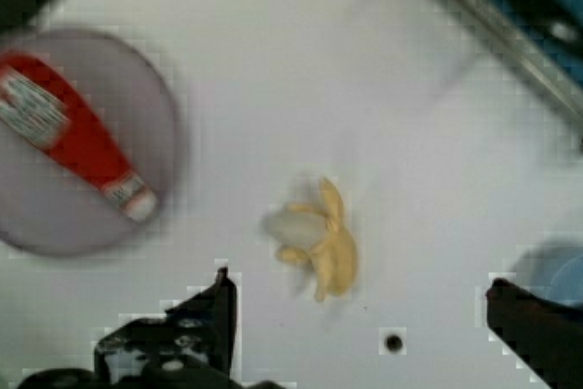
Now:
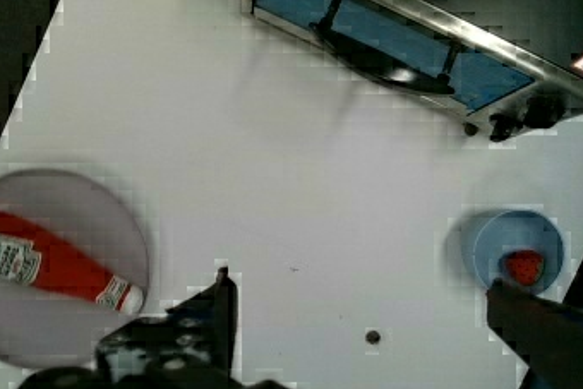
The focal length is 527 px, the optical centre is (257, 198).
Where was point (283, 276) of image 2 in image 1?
hidden
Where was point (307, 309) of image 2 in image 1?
hidden
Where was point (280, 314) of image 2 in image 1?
hidden
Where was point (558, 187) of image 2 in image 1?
hidden
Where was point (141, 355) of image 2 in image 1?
on the gripper
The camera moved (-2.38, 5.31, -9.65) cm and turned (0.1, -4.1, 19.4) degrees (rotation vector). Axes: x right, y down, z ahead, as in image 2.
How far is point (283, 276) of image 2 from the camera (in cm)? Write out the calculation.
Same point in image 1: hidden, so can't triangulate
Estimated depth ≈ 59.4 cm
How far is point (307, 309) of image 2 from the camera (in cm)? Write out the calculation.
Same point in image 1: hidden, so can't triangulate
Estimated depth ≈ 59.5 cm
